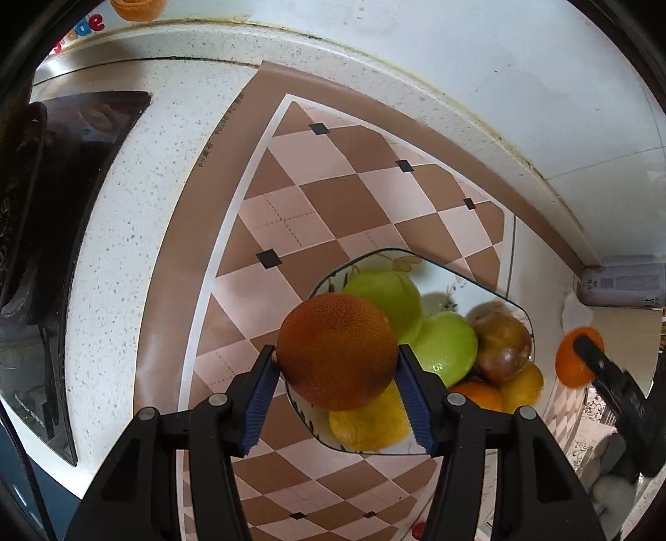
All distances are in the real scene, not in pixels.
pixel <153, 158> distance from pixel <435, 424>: 24.6 centimetres
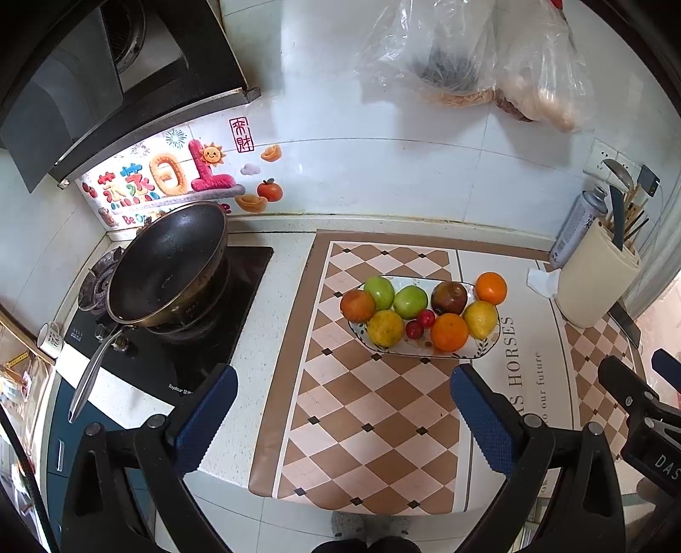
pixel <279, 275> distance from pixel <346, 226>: 19.1 centimetres
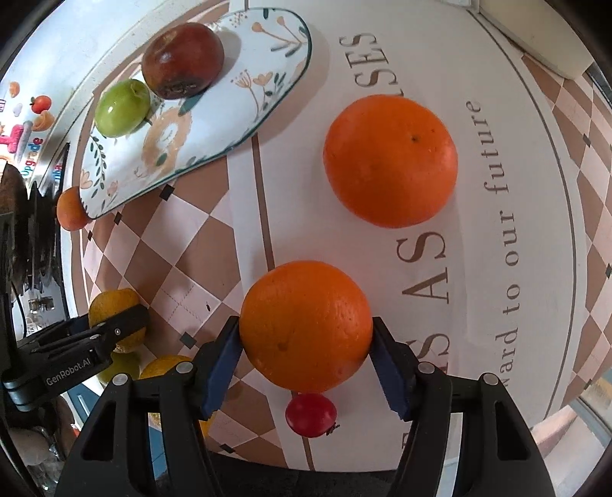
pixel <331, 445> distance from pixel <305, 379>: 10.9 centimetres
